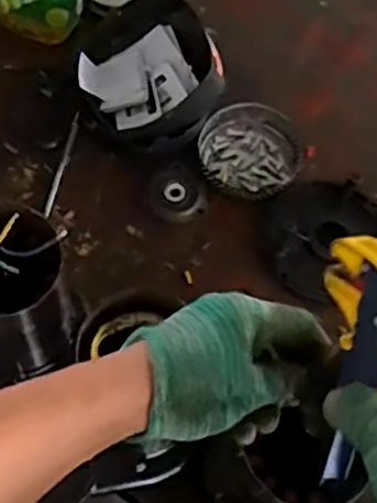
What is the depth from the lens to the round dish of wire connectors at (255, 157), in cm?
75.4
